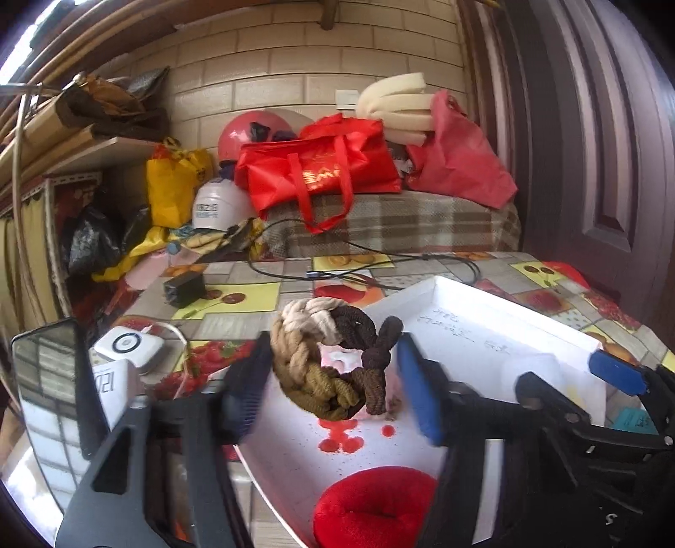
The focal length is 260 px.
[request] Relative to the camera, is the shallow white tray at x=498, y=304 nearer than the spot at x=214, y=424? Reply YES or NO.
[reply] NO
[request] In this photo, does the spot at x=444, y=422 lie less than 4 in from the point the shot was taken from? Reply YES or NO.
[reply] YES
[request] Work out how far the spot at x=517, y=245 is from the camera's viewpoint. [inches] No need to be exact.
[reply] Approx. 26 in
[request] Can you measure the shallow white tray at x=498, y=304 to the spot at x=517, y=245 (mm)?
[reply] Approx. 551 mm
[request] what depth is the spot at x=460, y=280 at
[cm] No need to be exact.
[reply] Approx. 44 cm
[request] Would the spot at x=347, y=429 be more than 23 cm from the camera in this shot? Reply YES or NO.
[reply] NO
